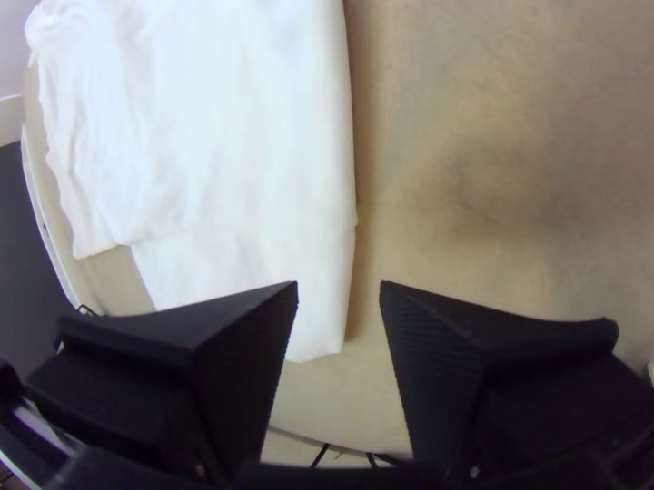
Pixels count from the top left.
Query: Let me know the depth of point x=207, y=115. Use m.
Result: 0.159
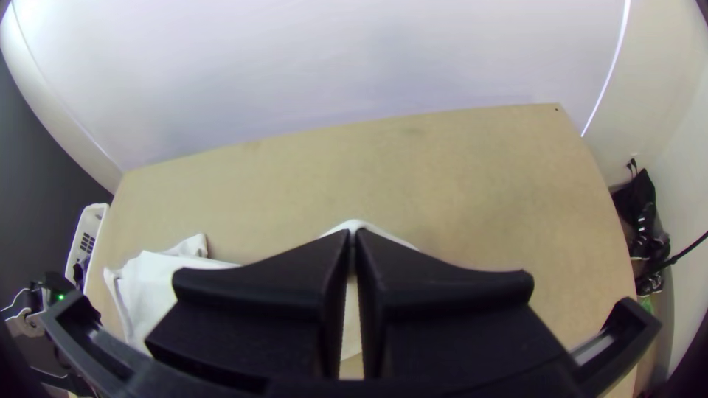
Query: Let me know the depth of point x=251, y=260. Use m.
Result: 0.329
